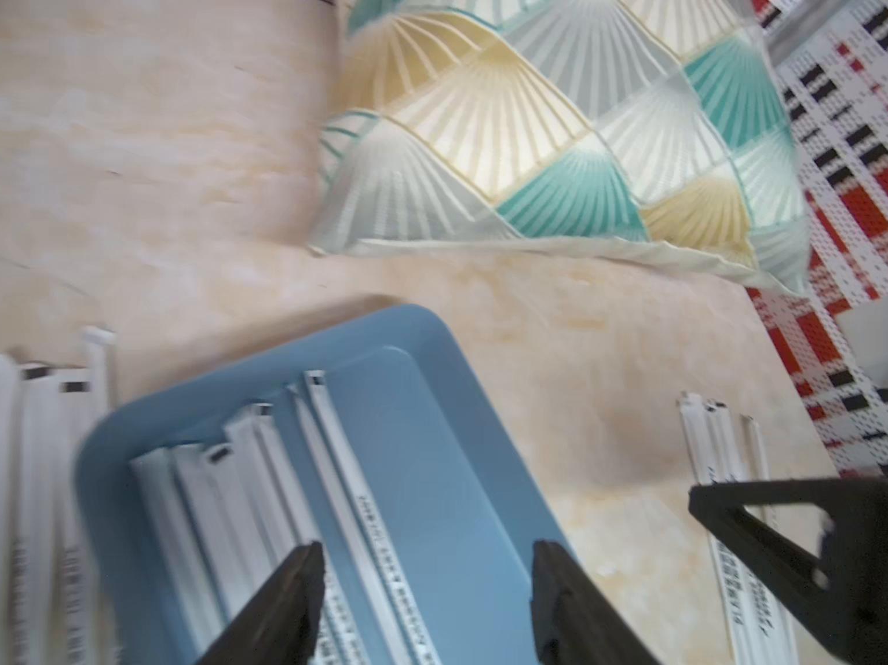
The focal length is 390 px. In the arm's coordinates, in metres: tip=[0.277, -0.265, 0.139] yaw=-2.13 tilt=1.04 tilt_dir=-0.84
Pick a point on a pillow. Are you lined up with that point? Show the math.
Pillow: pixel (560, 126)
Going straight down, the gripper lands at: (318, 570)
Offset right in the image: about 0.078 m
Offset up in the image: about 0.199 m
Image right, in the arm's axes = (cos(yaw), sin(yaw)) = (cos(-2.13), sin(-2.13)) = (-0.531, -0.848)
Image up, in the arm's axes = (-sin(yaw), cos(yaw)) = (0.848, -0.531)
Move = offset right * image right + offset up * image up = 0.078 * (-0.531, -0.848) + 0.199 * (0.848, -0.531) = (0.127, -0.172) m
Goal = tip + move = (0.277, -0.265) + (0.127, -0.172) = (0.404, -0.437) m
Length of the move = sqrt(0.127^2 + (-0.172)^2) = 0.214 m
Lined up (within 0.02 m)? 0.214 >= 0.02, so no
